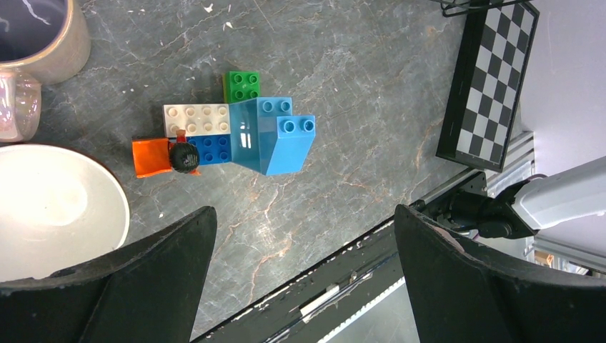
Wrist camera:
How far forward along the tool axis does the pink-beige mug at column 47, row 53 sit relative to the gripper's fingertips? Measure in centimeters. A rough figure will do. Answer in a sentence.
In the pointing direction, the distance still to close between the jaws and the pink-beige mug at column 47, row 53 is 9 centimeters.
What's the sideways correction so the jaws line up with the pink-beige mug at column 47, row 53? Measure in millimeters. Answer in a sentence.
I need to move sideways to line up with the pink-beige mug at column 47, row 53, and the move is 151 millimeters left.
